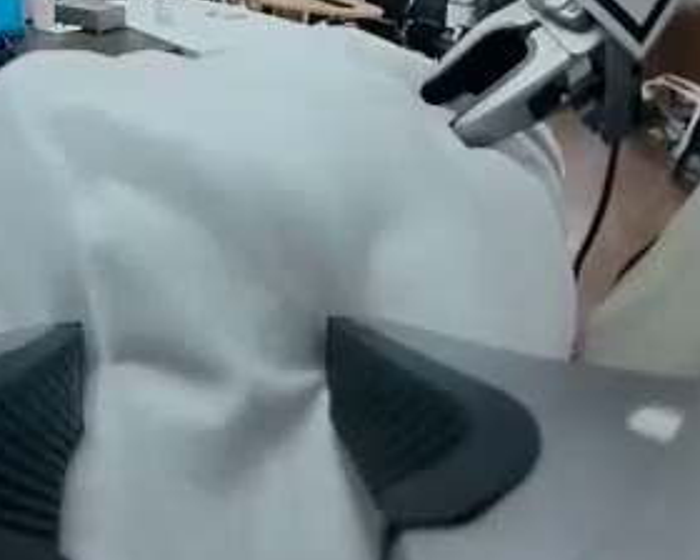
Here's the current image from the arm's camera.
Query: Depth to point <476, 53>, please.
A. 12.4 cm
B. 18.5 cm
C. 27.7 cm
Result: C
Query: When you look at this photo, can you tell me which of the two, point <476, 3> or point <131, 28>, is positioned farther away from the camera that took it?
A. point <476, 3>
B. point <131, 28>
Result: A
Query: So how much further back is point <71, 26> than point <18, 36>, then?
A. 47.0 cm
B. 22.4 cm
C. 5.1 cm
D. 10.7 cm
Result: D
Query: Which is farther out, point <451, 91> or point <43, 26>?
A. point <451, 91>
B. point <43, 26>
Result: B
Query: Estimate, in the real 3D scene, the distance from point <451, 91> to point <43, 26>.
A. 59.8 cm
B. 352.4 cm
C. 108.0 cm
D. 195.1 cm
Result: C
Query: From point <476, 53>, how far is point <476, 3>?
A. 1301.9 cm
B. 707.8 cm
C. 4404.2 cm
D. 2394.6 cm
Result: B
